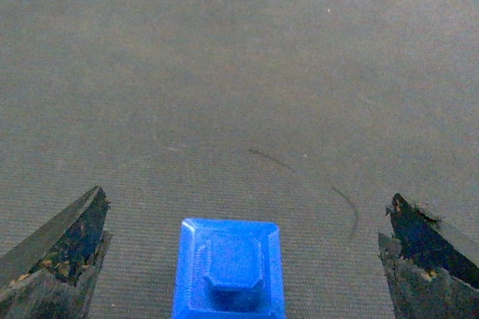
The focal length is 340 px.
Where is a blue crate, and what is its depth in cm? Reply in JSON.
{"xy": [229, 278], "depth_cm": 12.1}
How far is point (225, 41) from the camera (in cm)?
37.0
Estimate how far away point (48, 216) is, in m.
0.223
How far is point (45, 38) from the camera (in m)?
0.352
